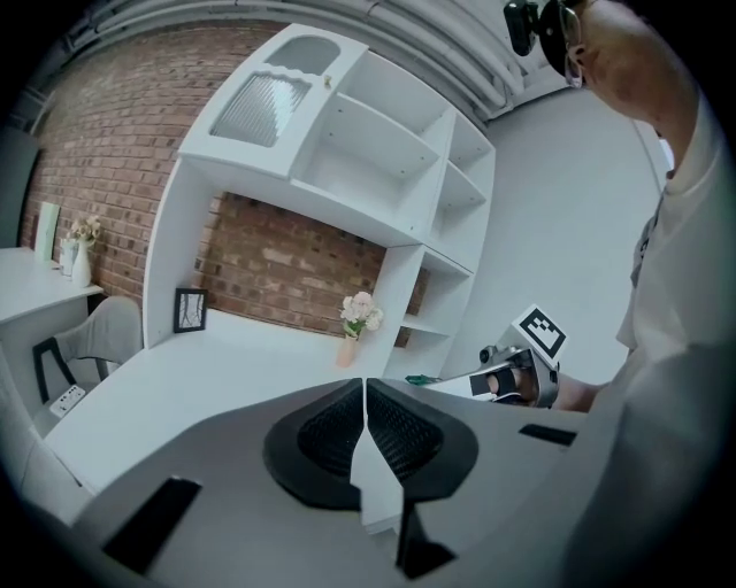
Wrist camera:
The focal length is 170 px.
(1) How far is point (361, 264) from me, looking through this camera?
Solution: 768 mm
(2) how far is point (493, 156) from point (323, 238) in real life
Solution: 885 mm
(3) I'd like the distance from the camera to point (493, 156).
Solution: 573 mm
